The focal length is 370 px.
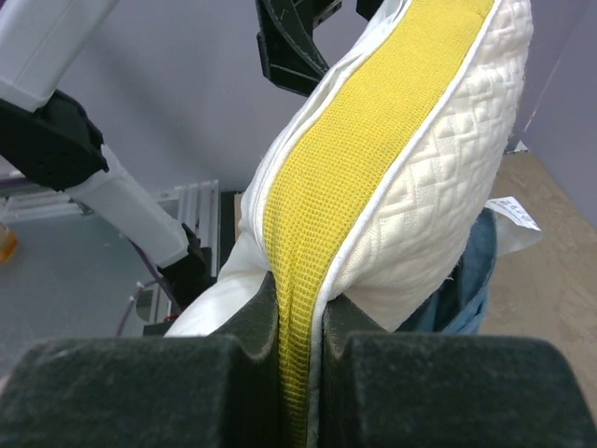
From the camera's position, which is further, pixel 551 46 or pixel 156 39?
pixel 551 46

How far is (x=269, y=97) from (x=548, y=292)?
617 millimetres

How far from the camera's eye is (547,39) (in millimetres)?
692

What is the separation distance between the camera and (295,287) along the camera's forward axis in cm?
9.8

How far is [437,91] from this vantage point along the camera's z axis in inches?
4.60

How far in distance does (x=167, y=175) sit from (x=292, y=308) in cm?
79.9

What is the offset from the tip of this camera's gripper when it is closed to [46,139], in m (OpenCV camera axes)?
(-0.246, -0.101, 0.196)

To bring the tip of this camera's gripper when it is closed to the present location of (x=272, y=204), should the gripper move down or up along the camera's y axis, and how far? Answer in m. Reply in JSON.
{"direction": "up", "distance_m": 0.023}

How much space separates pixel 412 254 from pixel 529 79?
841 mm

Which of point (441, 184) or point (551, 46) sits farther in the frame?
point (551, 46)

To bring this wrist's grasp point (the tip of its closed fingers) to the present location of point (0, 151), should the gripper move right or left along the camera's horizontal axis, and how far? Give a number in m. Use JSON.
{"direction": "left", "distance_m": 0.280}

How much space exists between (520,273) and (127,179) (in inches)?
26.01

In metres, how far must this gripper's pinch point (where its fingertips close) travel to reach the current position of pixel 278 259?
0.047

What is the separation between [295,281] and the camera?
3.88 inches

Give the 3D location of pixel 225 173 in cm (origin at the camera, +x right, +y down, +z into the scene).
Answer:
(-18.2, -12.8, 83.9)

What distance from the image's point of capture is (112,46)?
593 mm

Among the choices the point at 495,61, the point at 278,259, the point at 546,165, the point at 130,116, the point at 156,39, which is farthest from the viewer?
the point at 546,165

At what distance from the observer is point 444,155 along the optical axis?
112 millimetres

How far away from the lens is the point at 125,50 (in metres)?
0.602

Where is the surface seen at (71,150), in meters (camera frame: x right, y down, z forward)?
(-0.235, -0.079, 0.365)

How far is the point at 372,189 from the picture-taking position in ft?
0.346

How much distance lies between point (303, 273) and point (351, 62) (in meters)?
0.079

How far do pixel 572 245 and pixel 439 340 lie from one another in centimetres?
81.9

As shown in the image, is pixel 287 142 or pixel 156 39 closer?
pixel 287 142

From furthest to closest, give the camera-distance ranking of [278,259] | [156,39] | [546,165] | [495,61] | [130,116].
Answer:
[546,165] → [130,116] → [156,39] → [495,61] → [278,259]

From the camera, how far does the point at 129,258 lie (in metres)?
0.745

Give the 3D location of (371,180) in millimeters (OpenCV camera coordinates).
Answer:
(19, -14, 107)
